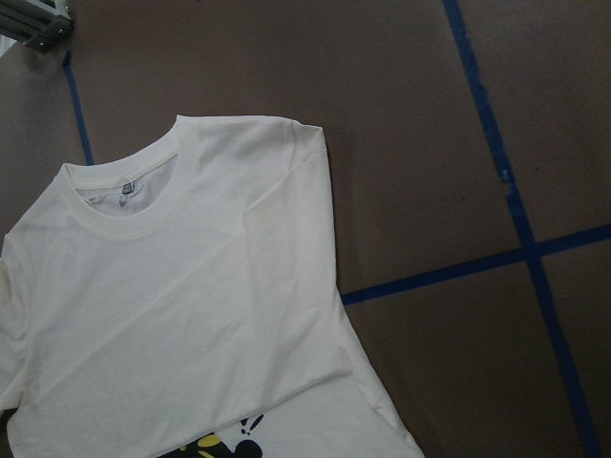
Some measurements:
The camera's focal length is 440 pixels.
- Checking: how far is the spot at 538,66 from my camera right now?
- 321 mm.
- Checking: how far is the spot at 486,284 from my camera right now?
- 335 mm.
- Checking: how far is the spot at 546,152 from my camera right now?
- 320 mm.
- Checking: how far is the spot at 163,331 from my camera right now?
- 450 mm.
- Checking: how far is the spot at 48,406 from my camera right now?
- 518 mm.
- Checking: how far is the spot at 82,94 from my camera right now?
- 499 mm.
